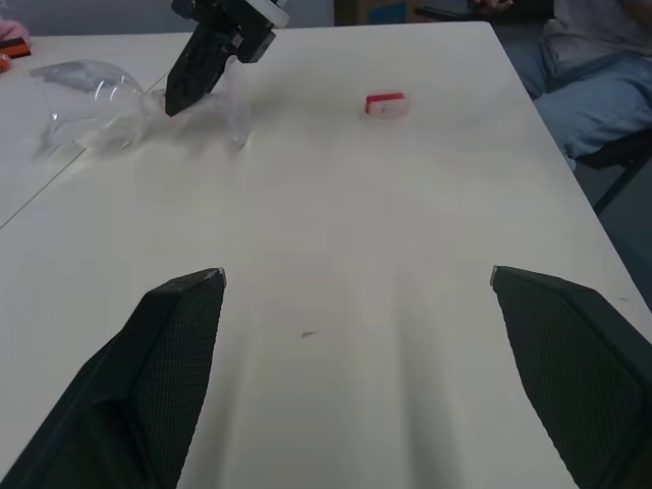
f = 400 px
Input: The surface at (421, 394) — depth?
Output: ~167 millimeters
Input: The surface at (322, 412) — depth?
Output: ~164 millimeters
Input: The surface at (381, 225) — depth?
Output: ~246 millimeters
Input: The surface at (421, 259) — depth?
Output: ~224 millimeters
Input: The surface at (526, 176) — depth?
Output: ~278 millimeters
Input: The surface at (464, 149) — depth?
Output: ~308 millimeters
